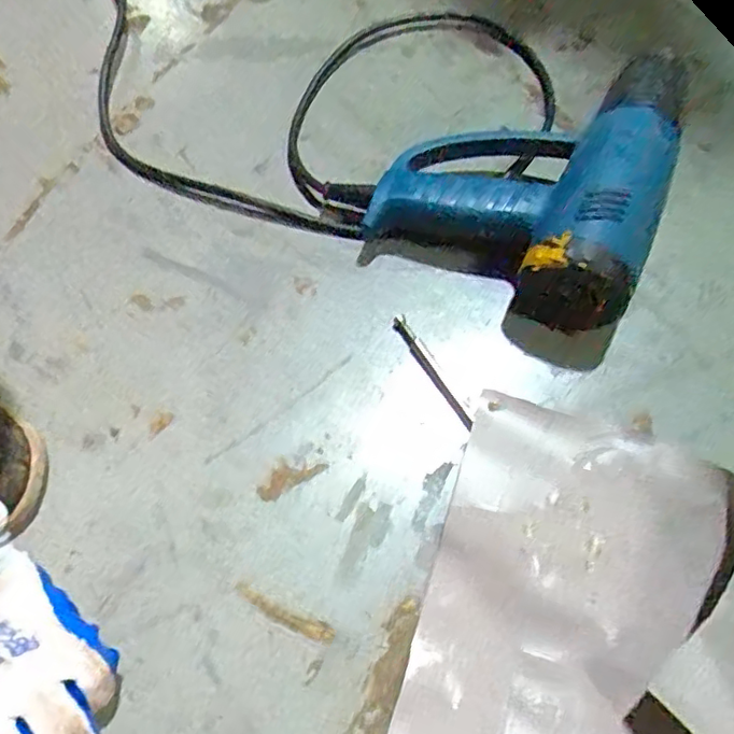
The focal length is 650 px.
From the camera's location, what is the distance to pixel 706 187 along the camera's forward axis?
0.476m

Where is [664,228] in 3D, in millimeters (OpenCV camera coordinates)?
(200, -93, 439)

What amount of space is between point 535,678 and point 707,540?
0.123 m

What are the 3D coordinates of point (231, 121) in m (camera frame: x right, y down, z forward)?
(-0.114, -0.208, 0.553)

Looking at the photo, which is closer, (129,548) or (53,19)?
(129,548)

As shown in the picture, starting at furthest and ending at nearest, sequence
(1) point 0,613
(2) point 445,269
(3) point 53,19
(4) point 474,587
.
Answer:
(3) point 53,19 → (2) point 445,269 → (4) point 474,587 → (1) point 0,613

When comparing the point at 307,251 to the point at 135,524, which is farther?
the point at 307,251

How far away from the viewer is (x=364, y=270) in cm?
47.4

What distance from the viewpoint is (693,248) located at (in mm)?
459

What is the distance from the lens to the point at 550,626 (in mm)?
364

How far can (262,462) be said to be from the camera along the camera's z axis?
41.2 centimetres

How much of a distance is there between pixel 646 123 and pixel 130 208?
37.5 centimetres

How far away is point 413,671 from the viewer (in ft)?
1.180

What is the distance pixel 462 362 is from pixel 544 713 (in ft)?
0.692

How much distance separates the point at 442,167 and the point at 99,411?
11.83 inches

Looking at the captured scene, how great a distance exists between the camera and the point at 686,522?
0.373m

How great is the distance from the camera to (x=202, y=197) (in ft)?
1.657

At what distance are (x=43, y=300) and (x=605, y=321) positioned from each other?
15.28 inches

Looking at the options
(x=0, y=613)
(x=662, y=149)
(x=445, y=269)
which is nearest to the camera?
(x=0, y=613)

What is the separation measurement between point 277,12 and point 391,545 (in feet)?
1.659

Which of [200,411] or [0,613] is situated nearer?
[0,613]

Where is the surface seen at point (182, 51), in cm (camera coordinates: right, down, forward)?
(-16.6, -28.5, 58.8)

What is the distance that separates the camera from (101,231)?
0.495m
